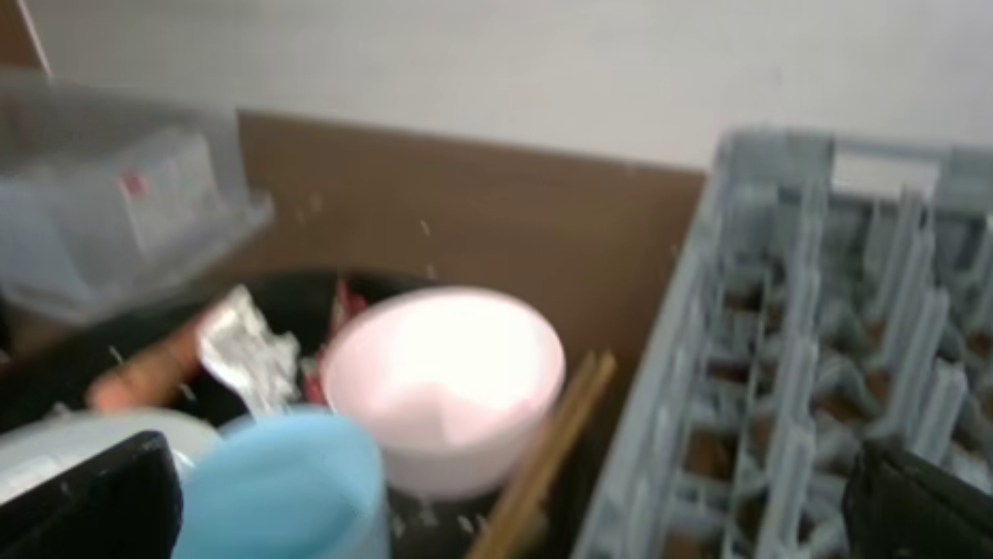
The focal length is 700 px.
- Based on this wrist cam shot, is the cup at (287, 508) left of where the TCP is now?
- yes
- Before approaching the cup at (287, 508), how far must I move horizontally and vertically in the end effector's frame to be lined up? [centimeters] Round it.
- left by 9 cm, down by 15 cm
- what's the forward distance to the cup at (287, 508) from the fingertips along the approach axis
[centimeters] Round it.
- 13 cm
